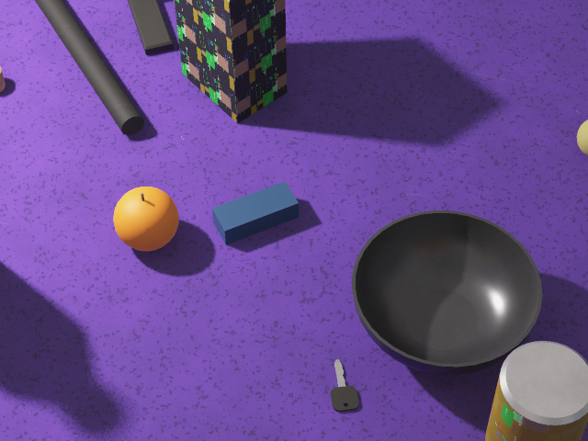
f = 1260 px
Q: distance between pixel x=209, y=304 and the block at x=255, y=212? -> roughly 9.9 centimetres
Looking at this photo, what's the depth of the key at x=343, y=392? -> roughly 107.9 centimetres
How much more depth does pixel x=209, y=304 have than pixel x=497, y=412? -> roughly 15.4 centimetres
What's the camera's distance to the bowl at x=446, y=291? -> roughly 114.0 centimetres
